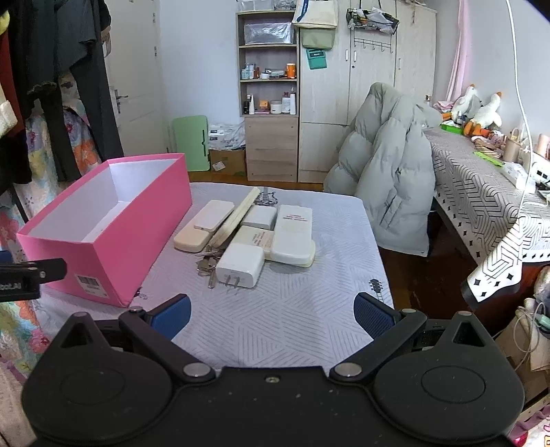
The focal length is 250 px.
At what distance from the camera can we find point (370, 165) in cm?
82.4

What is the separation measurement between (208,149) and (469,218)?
2.216 metres

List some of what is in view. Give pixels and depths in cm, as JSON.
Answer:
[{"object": "white flat block", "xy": [213, 215], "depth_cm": 43.8}]

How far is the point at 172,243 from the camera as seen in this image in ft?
1.334

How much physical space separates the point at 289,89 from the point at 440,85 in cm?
129.9

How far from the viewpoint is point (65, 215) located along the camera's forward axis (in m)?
0.358

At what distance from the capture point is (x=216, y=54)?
1.828 meters

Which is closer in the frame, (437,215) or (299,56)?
(437,215)

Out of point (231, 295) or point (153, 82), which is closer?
point (231, 295)

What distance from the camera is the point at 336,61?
1.564 meters

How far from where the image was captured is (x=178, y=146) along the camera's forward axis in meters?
2.429

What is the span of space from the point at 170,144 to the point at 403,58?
7.685 feet

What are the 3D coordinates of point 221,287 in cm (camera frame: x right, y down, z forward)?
(-6.6, 6.4, 33.0)

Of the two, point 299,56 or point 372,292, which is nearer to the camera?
point 372,292

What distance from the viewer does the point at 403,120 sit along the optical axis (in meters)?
0.731

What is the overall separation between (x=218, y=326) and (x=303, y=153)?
2.000 m

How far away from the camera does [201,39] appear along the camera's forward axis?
5.701ft

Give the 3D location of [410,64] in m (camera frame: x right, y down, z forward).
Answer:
(1.106, -1.395, 1.467)
